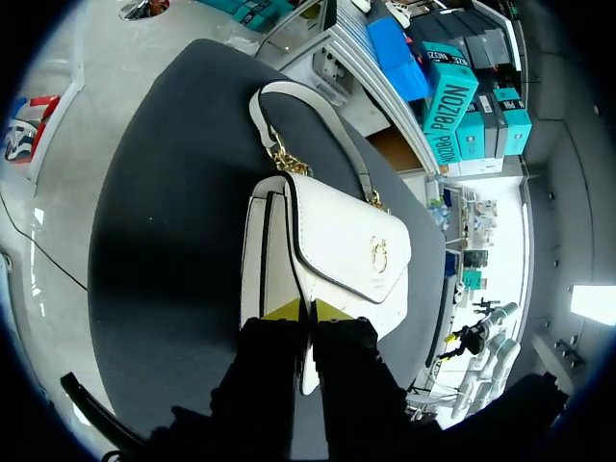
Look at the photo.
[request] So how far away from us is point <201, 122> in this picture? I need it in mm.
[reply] Around 116 mm.
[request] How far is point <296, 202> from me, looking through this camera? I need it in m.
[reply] It's roughly 0.110 m from the lens.
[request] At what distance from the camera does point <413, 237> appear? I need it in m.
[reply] Estimated at 0.426 m.
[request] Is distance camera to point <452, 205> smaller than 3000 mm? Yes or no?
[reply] No.
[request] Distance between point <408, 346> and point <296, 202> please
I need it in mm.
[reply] It's about 570 mm.
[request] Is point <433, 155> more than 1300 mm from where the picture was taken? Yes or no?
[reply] No.
